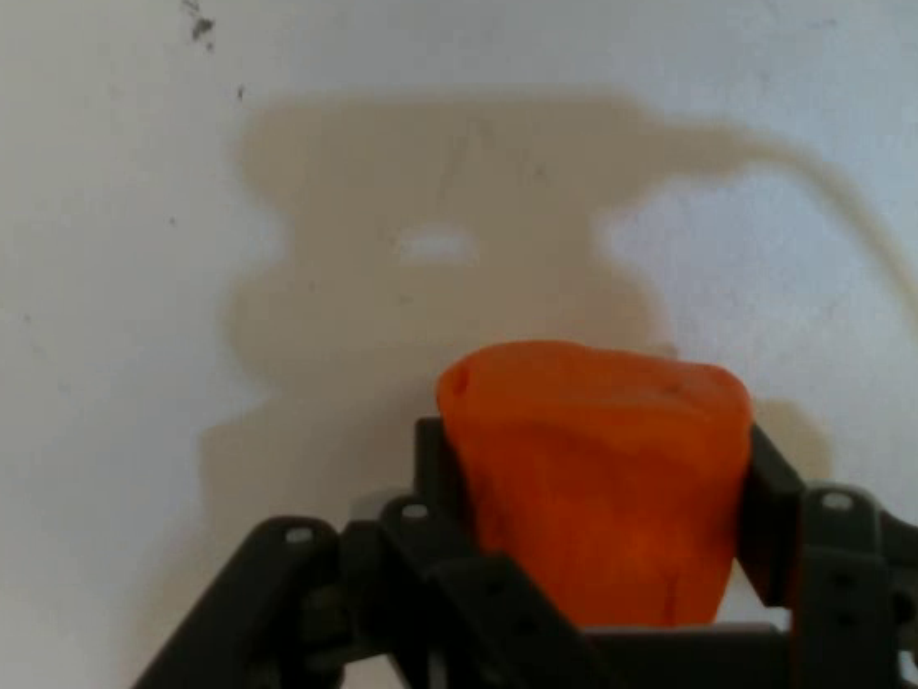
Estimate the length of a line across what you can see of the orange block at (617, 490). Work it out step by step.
Real size ≈ 4.3 cm
Edge pixels: (464, 467), (737, 509)
Size in the image = √((737 - 464)² + (509 - 467)²) = 276 px
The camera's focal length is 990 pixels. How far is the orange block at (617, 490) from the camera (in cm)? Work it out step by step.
Distance = focal length · real size / size in the image = 990 · 4.3 / 276 = 15.4 cm
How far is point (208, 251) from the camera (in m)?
0.252
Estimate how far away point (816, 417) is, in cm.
23.0
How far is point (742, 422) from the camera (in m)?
0.161
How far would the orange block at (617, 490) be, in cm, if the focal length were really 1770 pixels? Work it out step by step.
Distance = focal length · real size / size in the image = 1770 · 4.3 / 276 = 27.6 cm
